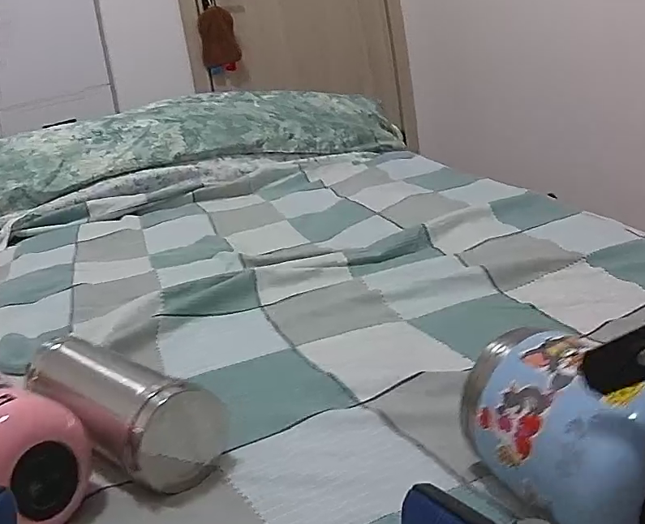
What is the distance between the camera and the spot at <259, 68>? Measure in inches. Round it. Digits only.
88
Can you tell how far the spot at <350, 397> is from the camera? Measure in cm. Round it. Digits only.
39
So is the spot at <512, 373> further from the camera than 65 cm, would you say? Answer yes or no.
no
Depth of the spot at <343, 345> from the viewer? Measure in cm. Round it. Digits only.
46
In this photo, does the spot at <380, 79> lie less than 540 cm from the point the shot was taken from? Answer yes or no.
yes
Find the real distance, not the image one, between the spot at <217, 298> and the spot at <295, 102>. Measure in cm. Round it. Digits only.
77
